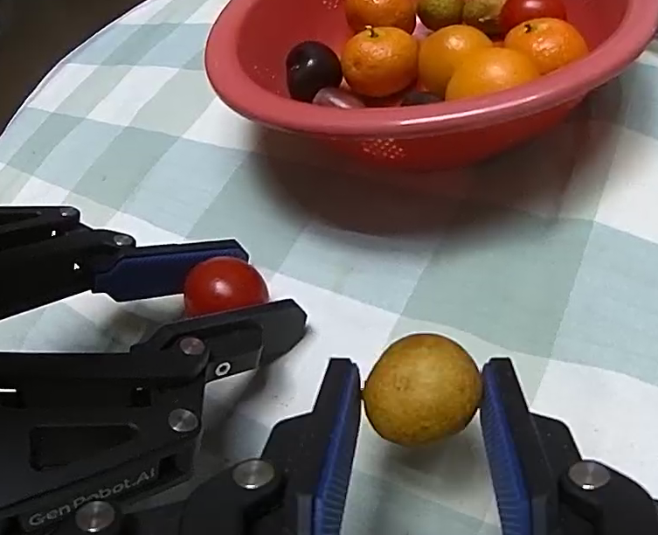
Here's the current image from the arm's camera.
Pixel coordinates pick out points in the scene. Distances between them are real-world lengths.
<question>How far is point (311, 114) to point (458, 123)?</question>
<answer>Approx. 4.7 cm</answer>
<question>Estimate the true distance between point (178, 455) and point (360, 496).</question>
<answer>Approx. 6.3 cm</answer>
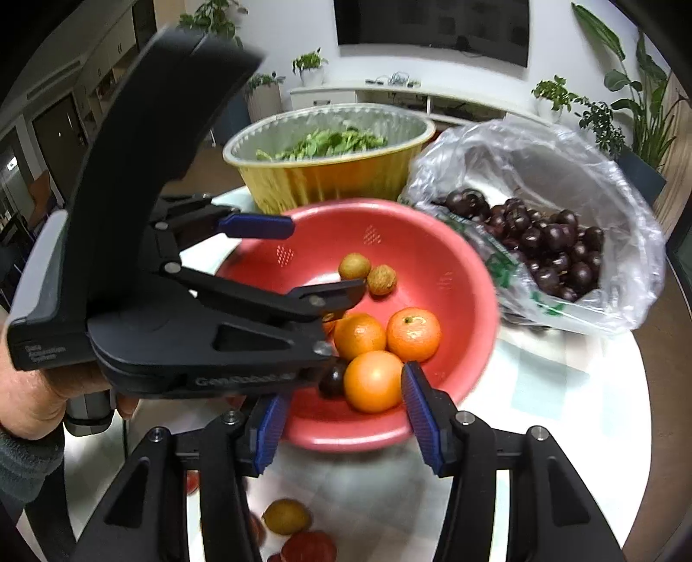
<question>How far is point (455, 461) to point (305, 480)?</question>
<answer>Approx. 12.1 cm</answer>
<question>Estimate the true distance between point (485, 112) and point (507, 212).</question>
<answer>Approx. 178.9 cm</answer>
